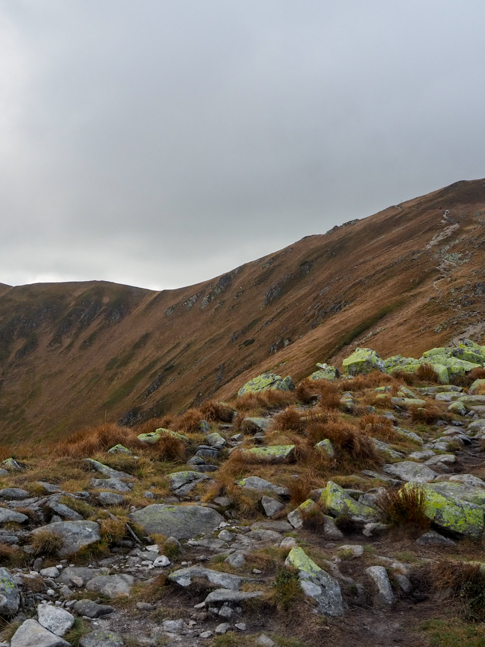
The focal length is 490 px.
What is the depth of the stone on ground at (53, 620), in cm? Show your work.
Edge pixels: (37, 607), (71, 628)
Physical size ≈ 38.5 cm
Apparent size = √((71 - 37)² + (628 - 607)²) = 40 px
Distance from the camera = focal length · physical size / apparent size = 490 · 38.5 / 40 = 471.6 cm
